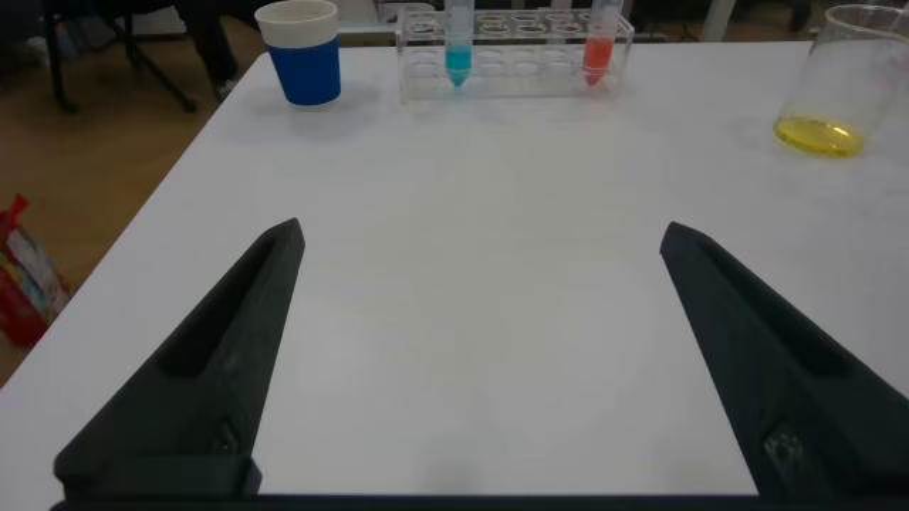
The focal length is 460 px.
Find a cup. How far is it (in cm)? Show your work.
Position in the image: (298, 22)
Edge pixels: (270, 55), (338, 53)
Span in the image = √((338 − 270)² + (55 − 53)²) = 68 px
Physical span ≈ 6.6 cm
Distance from the camera = focal length × physical span / span in the image = 460 × 6.6 / 68 = 44.6 cm
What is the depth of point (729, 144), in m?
0.43
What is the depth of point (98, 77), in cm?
236.7
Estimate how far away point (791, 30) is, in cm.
274.2
